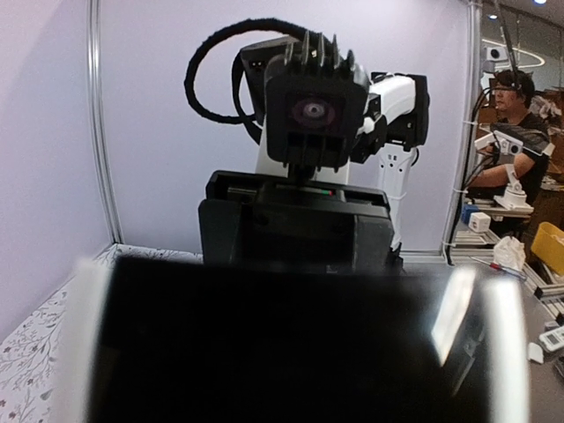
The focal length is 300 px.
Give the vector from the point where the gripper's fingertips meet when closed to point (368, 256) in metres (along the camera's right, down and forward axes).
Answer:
(0.040, -0.030, 0.038)

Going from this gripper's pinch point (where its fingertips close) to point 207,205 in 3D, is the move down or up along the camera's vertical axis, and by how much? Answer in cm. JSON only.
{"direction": "up", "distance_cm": 5.3}

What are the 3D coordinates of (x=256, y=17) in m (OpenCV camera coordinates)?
(-0.058, -0.461, 0.627)

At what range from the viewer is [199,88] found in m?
0.707

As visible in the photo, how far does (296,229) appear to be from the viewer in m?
0.147

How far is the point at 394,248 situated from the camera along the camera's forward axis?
20.27 inches

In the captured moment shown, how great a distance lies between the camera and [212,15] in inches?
24.95

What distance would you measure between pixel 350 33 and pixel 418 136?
345 millimetres

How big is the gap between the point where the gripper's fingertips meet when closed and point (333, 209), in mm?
75

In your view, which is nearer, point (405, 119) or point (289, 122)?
point (289, 122)

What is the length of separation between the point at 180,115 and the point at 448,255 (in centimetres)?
82.8

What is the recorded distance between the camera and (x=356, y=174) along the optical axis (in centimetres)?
73.3

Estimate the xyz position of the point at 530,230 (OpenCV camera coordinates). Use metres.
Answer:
(1.148, 0.103, 1.049)

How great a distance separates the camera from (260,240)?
0.497ft

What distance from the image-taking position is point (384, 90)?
1.093 ft

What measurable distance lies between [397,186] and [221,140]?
0.457 meters

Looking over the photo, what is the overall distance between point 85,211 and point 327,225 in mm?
844

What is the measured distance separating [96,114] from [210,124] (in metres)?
0.367

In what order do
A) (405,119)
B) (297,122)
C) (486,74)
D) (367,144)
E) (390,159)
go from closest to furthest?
(297,122)
(367,144)
(405,119)
(390,159)
(486,74)

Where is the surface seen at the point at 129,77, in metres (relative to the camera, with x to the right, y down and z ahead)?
(-0.418, -0.365, 0.714)

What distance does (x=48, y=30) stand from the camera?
0.504 metres

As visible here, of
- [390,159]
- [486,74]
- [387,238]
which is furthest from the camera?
[486,74]

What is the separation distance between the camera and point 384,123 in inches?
10.95

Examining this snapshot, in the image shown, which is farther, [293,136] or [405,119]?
[405,119]

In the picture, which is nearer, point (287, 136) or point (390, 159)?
point (287, 136)

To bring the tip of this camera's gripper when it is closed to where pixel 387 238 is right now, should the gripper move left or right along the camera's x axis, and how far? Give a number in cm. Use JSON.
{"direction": "right", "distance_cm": 5.1}

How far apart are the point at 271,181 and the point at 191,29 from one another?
69.5 centimetres
